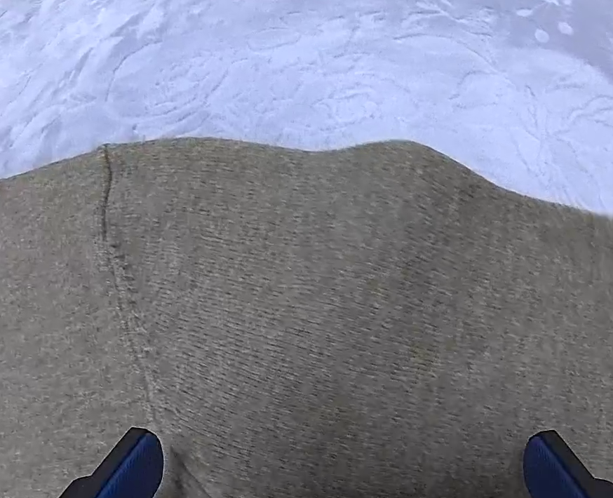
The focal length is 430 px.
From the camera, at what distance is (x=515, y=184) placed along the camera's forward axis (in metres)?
0.153

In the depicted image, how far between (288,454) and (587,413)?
0.097 meters

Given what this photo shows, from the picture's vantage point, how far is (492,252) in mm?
137

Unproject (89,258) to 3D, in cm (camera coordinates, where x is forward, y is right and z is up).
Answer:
(15.7, -8.6, -0.1)

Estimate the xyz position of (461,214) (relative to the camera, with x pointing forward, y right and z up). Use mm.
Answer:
(135, 50, 12)

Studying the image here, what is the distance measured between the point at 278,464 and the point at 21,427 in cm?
10.8

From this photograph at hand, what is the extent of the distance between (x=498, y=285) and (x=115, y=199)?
0.150 m

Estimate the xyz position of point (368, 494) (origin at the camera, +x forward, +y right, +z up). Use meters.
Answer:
(0.110, 0.017, -0.071)

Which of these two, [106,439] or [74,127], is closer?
[106,439]

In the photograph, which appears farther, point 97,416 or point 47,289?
point 47,289

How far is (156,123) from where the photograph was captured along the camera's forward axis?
185mm

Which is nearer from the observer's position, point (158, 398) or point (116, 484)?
point (116, 484)

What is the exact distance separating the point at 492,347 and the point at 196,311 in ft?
0.331

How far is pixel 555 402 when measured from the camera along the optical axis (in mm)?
115

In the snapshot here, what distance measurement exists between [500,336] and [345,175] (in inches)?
2.92

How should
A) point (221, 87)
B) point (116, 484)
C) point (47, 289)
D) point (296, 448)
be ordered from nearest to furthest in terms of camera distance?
1. point (116, 484)
2. point (296, 448)
3. point (47, 289)
4. point (221, 87)

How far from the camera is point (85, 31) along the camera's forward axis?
23.5cm

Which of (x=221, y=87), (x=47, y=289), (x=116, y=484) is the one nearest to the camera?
(x=116, y=484)

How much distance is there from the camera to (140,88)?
7.71 inches

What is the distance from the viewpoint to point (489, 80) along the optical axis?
17.7 cm

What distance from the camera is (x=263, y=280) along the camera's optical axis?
0.146 metres

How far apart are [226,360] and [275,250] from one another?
41 mm

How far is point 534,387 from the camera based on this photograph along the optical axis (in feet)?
0.390
